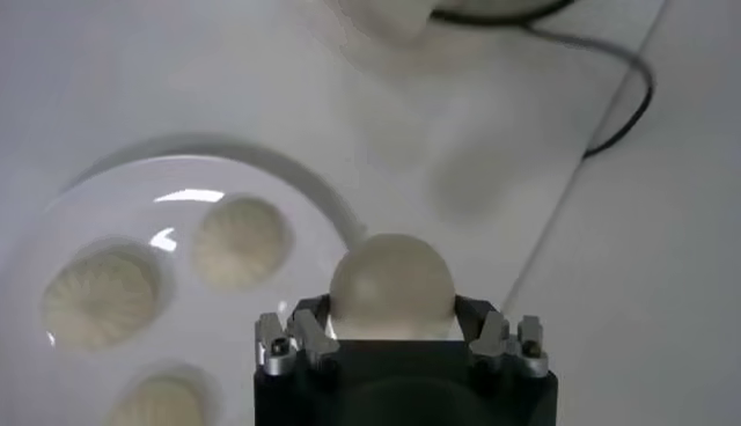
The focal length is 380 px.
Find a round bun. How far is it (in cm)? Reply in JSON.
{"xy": [391, 286], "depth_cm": 22.7}
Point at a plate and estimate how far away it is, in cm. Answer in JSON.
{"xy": [80, 197], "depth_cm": 33.9}
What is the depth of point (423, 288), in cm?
22.9
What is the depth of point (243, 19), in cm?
38.3
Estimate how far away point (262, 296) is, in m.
0.401
